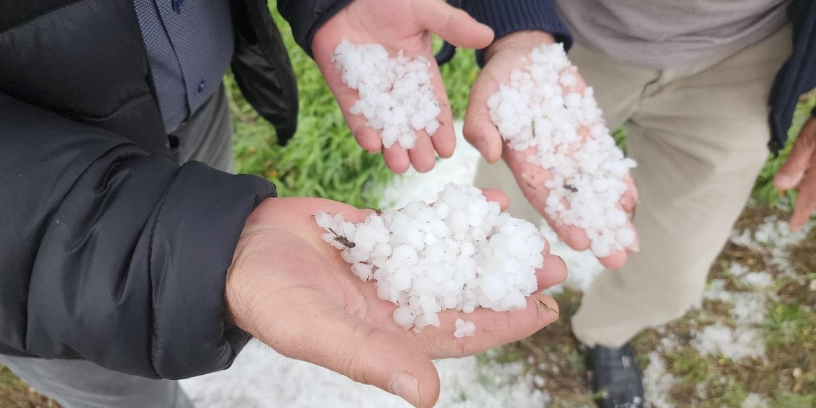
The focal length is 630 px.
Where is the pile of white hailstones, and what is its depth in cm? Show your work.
Pixel: (442, 256)
Opposite edges: (323, 238), (542, 264)
Size in the image = √((542 - 323)² + (264 - 238)²) = 221 px
True size ≈ 12.5 cm
Distance = focal length × true size / size in the image = 630 × 12.5 / 221 = 35.6 cm
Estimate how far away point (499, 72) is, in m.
0.457
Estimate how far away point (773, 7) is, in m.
0.403
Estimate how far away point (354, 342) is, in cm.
27.0
